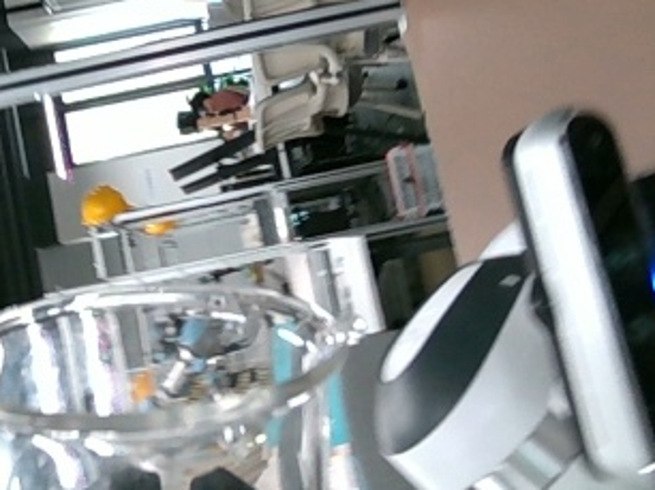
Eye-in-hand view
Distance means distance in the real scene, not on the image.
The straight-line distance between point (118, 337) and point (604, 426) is 124 mm.
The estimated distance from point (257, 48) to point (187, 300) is 1100 mm.
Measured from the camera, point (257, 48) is 1194 mm away.
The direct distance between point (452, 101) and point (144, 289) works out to 1001 mm.
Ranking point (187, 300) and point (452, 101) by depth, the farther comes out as point (452, 101).
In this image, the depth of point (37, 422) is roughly 94 mm.
